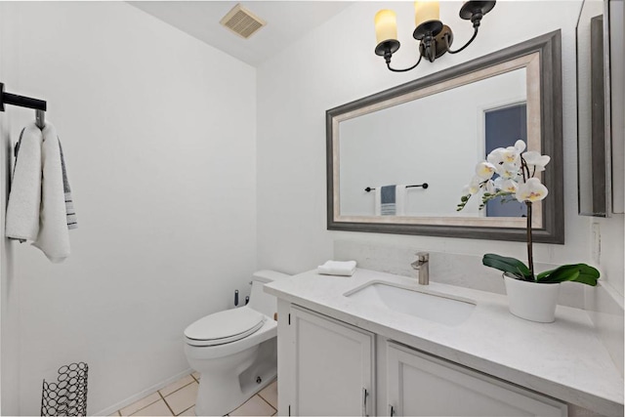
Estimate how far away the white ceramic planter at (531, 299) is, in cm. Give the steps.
Opposite edges: (503, 277), (559, 286)
Physical size ≈ 17.7 cm
Apparent size = √((559 - 503)² + (286 - 277)²) = 57 px
Focal length ≈ 250 px
Distance from the camera = focal length × physical size / apparent size = 250 × 17.7 / 57 = 77.6 cm
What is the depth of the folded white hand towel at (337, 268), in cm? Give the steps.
Opposite edges: (317, 268), (355, 268)
Physical size ≈ 20.5 cm
Apparent size = 355 - 317 = 38 px
Distance from the camera = focal length × physical size / apparent size = 250 × 20.5 / 38 = 134.9 cm
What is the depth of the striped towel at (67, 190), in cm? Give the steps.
Opposite edges: (59, 139), (69, 229)
Physical size ≈ 37.8 cm
Apparent size = √((69 - 59)² + (229 - 139)²) = 91 px
Distance from the camera = focal length × physical size / apparent size = 250 × 37.8 / 91 = 103.8 cm
